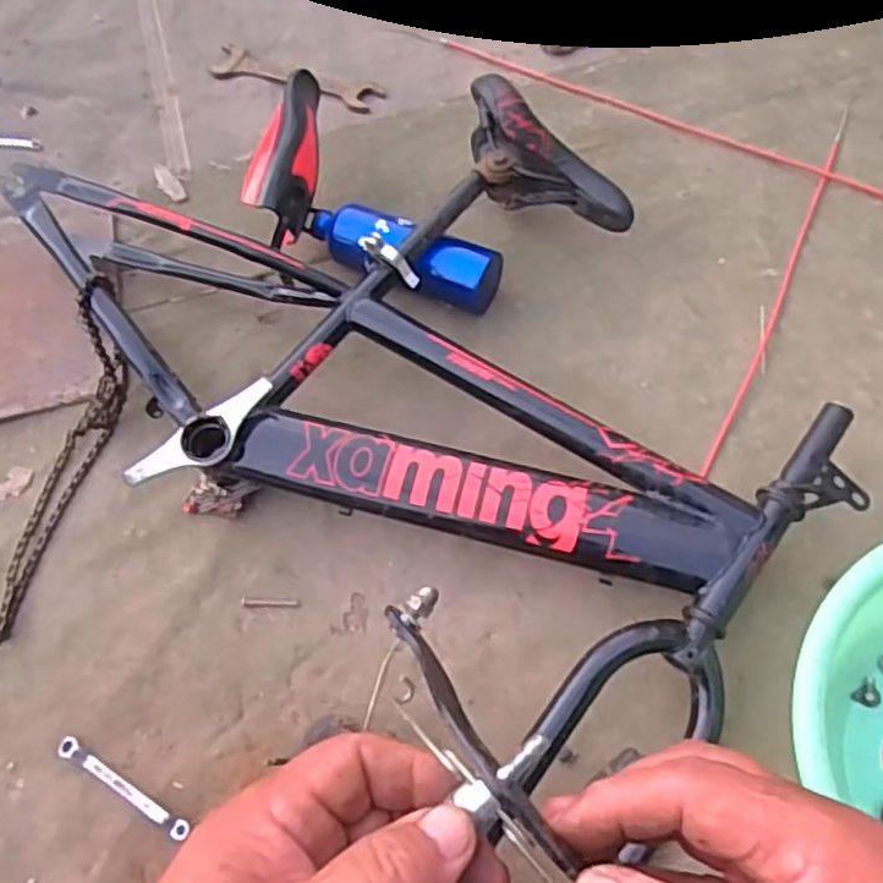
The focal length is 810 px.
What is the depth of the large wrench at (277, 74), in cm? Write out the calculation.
Opposite edges: (221, 58), (384, 98)
True span across the view ≈ 22.5 cm
Span in pixels = √((384 − 221)² + (98 − 58)²) = 168 px
Distance from the camera = focal length × true span / span in pixels = 810 × 22.5 / 168 = 108.5 cm
